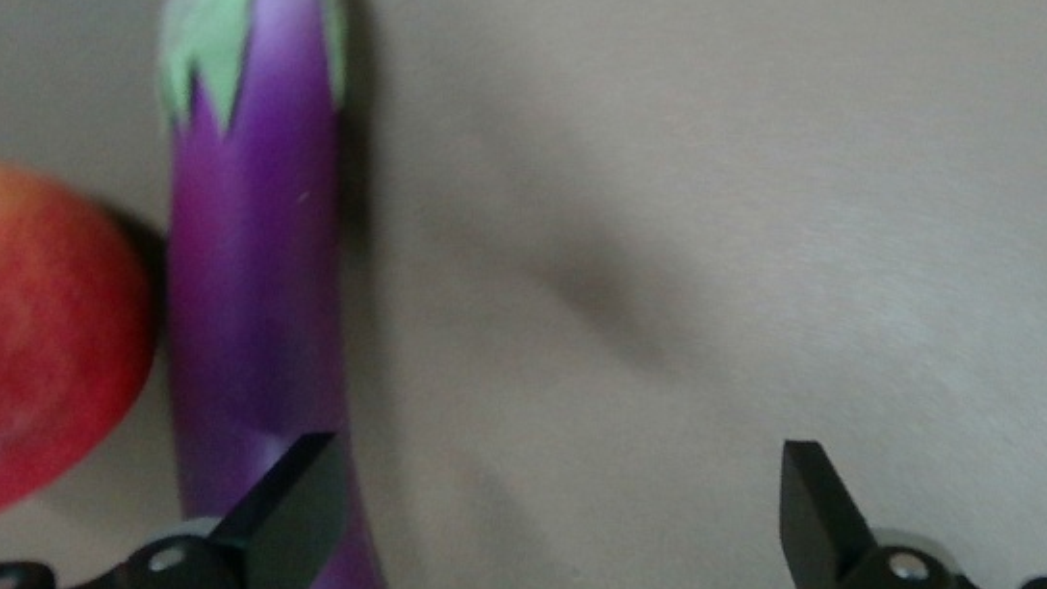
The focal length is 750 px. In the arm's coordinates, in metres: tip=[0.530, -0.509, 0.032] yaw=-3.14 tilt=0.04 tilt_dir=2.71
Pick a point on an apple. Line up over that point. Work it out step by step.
Apple: at (72, 312)
Where the gripper would land: (567, 424)
Error right in the picture ≈ -0.100 m
Error up in the picture ≈ 0.042 m
Picture right, in the arm's axes = (cos(yaw), sin(yaw)) = (cos(-3.14), sin(-3.14)) = (-1.000, -0.002)
Picture up, in the arm's axes = (-sin(yaw), cos(yaw)) = (0.002, -1.000)
Move = error right × picture right + error up × picture up = -0.100 × (-1.000, -0.002) + 0.042 × (0.002, -1.000) = (0.100, -0.042) m
New position = tip + move = (0.530, -0.509) + (0.100, -0.042) = (0.630, -0.551) m
Length of the move = √(0.100² + (-0.042)²) = 0.108 m
Already lined up (within 0.02 m)? 0.108 ≥ 0.02, so no
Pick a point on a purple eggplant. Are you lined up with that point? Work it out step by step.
Purple eggplant: at (251, 37)
Where the gripper would land: (567, 424)
Error right in the picture ≈ -0.061 m
Error up in the picture ≈ 0.097 m
Picture right, in the arm's axes = (cos(yaw), sin(yaw)) = (cos(-3.14), sin(-3.14)) = (-1.000, -0.002)
Picture up, in the arm's axes = (-sin(yaw), cos(yaw)) = (0.002, -1.000)
Move = error right × picture right + error up × picture up = -0.061 × (-1.000, -0.002) + 0.097 × (0.002, -1.000) = (0.061, -0.097) m
New position = tip + move = (0.530, -0.509) + (0.061, -0.097) = (0.591, -0.606) m
Length of the move = √(0.061² + (-0.097)²) = 0.115 m
Lined up (within 0.02 m)? 0.115 ≥ 0.02, so no
